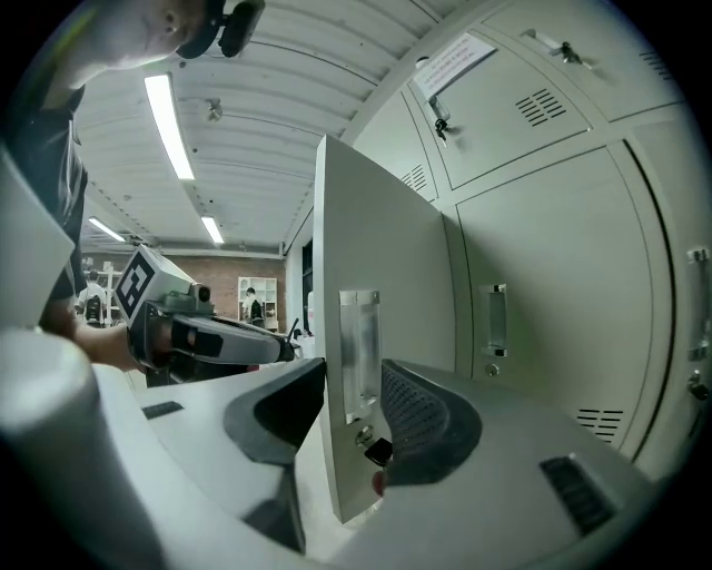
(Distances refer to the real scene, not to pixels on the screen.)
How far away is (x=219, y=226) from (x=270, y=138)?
2.56 meters

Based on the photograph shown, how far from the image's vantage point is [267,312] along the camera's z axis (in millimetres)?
4180

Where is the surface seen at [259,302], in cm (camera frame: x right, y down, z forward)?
(-250.5, 64.4, 415.5)

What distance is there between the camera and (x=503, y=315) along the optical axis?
191 millimetres

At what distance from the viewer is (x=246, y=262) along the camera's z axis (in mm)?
4190

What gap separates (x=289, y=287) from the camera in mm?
4132

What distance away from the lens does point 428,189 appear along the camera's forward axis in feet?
1.00

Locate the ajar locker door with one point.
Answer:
(384,278)

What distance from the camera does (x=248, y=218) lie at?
292.7 cm

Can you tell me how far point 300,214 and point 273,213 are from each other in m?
0.55

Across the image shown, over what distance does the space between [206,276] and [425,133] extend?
531.3 cm

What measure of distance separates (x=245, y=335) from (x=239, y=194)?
296.4 cm

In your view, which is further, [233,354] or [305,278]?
[305,278]

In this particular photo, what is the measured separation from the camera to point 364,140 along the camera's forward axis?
52.1 cm

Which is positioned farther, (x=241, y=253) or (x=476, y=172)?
(x=241, y=253)

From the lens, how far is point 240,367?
0.15 metres

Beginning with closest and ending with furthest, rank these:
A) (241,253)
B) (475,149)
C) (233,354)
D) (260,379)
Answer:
(260,379) → (233,354) → (475,149) → (241,253)

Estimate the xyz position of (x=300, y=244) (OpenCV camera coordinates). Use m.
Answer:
(-1.298, -0.850, 4.045)
